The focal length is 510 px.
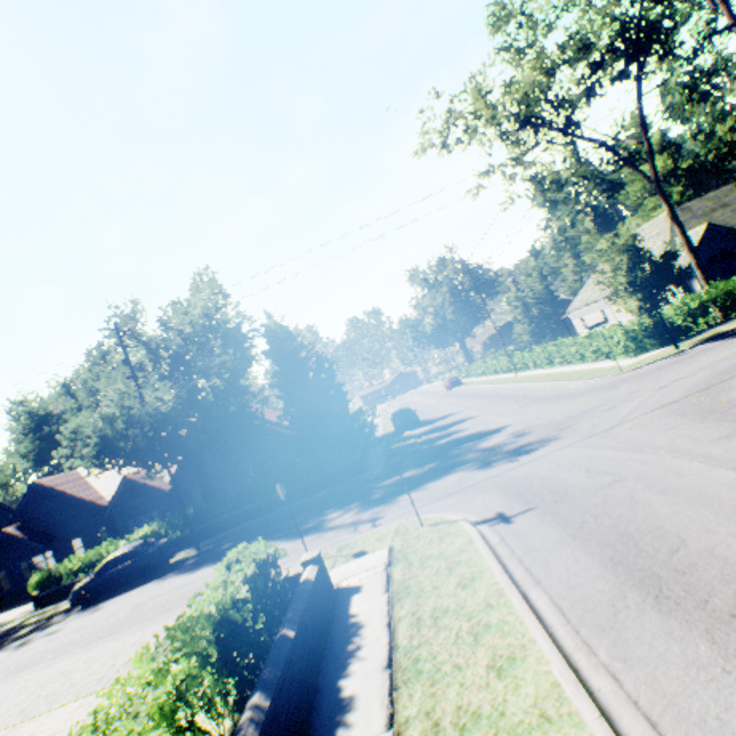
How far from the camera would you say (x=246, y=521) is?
90.1 feet

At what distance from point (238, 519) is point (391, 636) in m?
20.8

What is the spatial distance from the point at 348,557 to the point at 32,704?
333 inches

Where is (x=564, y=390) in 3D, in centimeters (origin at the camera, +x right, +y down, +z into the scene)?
(995, 105, 2733)

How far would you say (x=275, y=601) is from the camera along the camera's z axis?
30.8ft

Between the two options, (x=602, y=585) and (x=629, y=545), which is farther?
(x=629, y=545)

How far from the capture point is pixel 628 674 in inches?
228

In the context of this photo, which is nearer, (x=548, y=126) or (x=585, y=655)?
(x=585, y=655)

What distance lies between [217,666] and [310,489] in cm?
2059

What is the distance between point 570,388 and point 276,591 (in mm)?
20959

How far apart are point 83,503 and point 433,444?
90.6ft

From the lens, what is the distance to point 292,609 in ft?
29.7

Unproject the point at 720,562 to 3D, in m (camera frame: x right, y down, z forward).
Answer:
(4.45, 2.45, 7.06)

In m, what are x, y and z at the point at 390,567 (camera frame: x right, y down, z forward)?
(0.42, 4.31, 11.50)

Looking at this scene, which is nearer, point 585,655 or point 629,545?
point 585,655

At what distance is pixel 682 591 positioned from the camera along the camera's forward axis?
6798mm

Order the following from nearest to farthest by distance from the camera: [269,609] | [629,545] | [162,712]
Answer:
1. [162,712]
2. [629,545]
3. [269,609]

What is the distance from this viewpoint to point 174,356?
92.2ft

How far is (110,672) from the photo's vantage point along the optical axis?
12.4 m

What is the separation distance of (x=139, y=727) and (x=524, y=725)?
3762 mm

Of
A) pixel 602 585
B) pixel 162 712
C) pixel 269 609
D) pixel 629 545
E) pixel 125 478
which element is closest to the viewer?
pixel 162 712

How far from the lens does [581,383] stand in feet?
88.3

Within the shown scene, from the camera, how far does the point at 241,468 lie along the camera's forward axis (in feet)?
120
